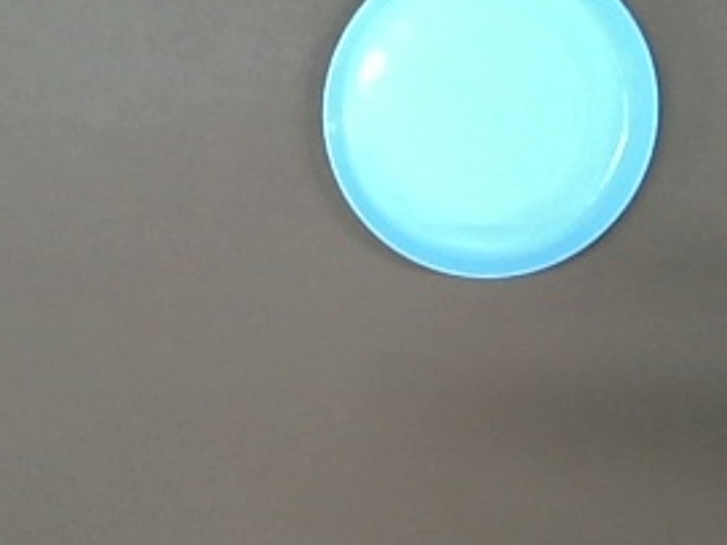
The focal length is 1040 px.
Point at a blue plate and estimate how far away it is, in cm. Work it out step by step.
Location: (495, 78)
Opposite edges: (324, 109), (656, 109)
Size in pixels = 656 - 324 = 332 px
Actual size ≈ 18.4 cm
Distance from the camera = focal length * actual size / size in pixels = 1040 * 18.4 / 332 = 57.6 cm
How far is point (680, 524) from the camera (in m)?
0.621
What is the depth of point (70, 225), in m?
0.627
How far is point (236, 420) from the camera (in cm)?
63.6
